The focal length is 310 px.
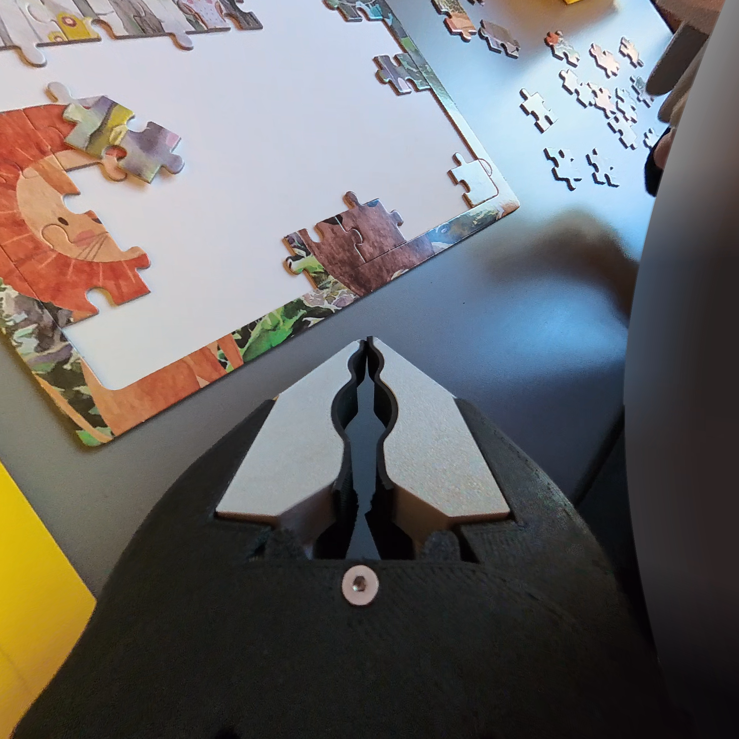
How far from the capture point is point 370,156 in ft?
0.648

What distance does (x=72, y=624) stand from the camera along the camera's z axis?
0.103m

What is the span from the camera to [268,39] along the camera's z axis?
18.9 centimetres

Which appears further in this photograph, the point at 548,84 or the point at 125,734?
the point at 548,84

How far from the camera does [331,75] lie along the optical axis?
7.89 inches

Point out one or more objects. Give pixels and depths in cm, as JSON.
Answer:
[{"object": "puzzle tray", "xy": [279, 121], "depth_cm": 17.9}, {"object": "yellow bin", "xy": [31, 579], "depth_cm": 10.1}]

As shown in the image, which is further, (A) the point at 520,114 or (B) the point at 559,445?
(A) the point at 520,114

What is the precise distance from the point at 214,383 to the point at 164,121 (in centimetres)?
13.5

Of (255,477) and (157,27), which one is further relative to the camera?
(157,27)

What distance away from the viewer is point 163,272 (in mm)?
139

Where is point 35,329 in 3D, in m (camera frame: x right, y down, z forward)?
(-0.128, -0.015, 0.119)

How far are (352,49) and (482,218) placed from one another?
145 mm

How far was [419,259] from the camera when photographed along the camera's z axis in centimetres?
19.4

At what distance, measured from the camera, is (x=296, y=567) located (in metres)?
0.052

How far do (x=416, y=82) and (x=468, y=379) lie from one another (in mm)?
223

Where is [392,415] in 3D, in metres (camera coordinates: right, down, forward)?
(0.007, 0.014, 0.094)

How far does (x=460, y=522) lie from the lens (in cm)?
6.3

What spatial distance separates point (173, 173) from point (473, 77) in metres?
0.256
